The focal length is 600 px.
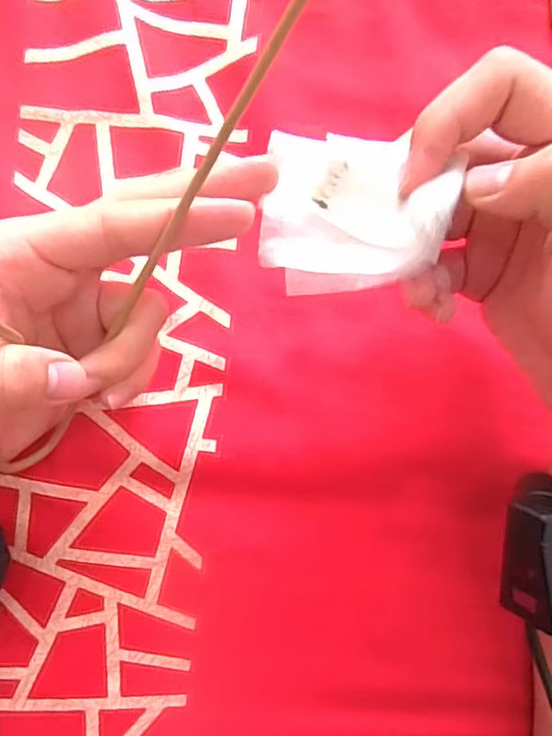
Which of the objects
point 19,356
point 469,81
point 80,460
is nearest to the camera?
point 19,356

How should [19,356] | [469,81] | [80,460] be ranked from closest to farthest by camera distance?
[19,356]
[469,81]
[80,460]

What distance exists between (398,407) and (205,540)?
118 millimetres

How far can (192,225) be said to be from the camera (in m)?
0.213

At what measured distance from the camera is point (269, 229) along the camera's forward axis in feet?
0.744

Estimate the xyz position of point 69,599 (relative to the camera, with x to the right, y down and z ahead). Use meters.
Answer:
(-0.105, 0.118, 0.286)

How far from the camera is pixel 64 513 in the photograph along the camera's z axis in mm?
288

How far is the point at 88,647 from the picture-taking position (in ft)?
0.938

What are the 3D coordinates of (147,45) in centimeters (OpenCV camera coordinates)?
(-6.4, -15.5, 30.7)

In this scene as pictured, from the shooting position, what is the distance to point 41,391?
19.4cm

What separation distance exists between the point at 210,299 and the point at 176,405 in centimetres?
5.6

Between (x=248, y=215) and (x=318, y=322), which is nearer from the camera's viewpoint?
(x=248, y=215)

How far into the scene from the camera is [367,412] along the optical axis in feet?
0.989

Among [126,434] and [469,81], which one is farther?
[126,434]

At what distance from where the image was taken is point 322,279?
8.97 inches

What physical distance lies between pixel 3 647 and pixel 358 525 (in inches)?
7.62

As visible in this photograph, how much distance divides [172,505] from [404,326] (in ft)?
0.481

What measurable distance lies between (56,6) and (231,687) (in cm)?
35.2

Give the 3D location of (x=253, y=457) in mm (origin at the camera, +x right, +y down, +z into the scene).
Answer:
(-12, 46, 297)

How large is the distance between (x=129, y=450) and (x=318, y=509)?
0.099 meters

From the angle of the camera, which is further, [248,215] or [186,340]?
[186,340]

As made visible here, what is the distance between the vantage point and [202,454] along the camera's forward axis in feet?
0.968

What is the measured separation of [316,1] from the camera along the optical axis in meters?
0.321
